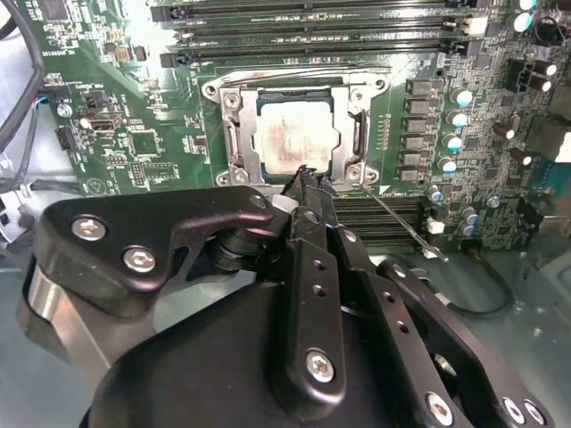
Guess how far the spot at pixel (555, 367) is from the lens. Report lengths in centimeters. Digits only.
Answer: 17.5
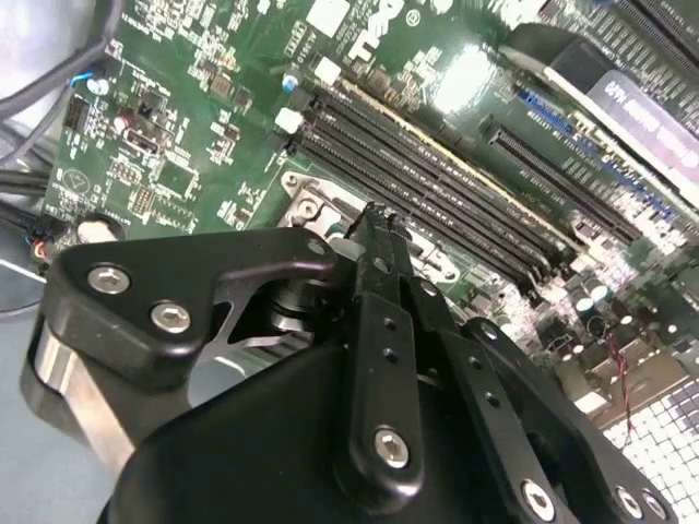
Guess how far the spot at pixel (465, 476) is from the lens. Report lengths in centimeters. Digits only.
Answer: 7.1
